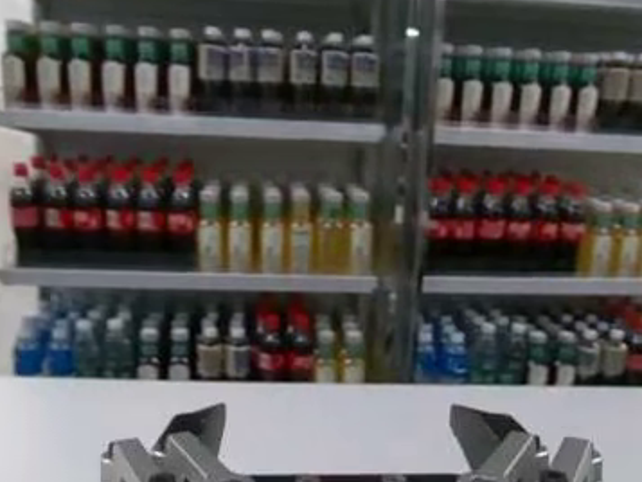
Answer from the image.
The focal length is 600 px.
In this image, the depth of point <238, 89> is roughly 54.5 in.
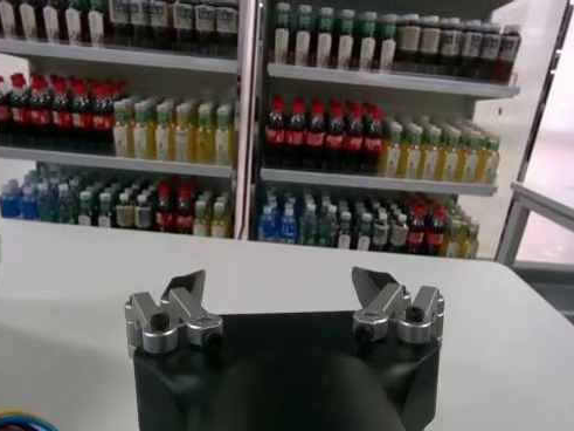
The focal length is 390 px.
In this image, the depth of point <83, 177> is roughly 61.5 in.
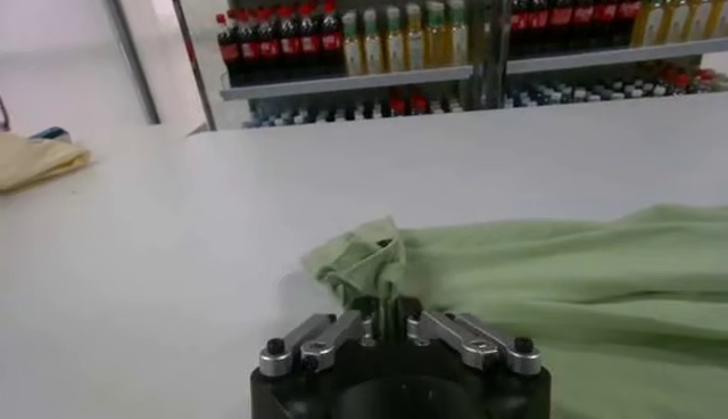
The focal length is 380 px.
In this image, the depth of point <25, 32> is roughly 69.6 in.
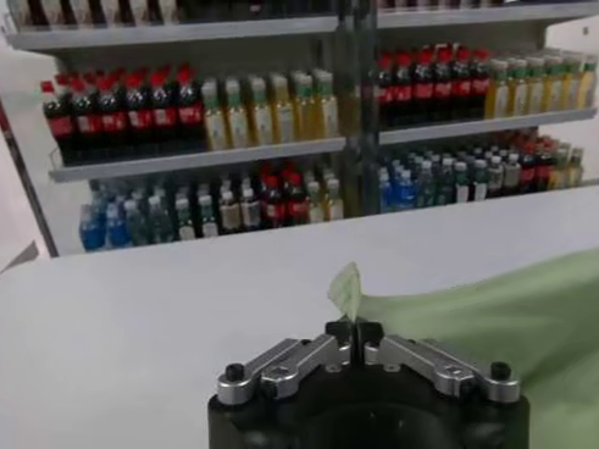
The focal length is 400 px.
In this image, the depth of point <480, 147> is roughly 62.6 in.
